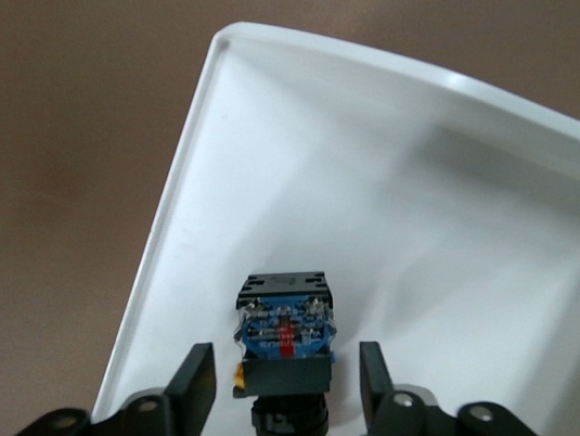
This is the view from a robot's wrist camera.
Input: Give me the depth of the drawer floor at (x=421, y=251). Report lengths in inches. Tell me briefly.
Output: About 7.5 inches from the camera.
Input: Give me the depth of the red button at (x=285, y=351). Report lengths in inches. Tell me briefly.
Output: About 5.9 inches from the camera.
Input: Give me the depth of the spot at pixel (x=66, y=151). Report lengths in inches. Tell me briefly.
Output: About 12.7 inches from the camera.
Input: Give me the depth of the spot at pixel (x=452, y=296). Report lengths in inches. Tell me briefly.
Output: About 7.6 inches from the camera.
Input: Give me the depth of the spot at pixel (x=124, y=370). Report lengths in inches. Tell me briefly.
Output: About 8.0 inches from the camera.
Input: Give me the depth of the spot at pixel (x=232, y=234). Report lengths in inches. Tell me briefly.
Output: About 7.5 inches from the camera.
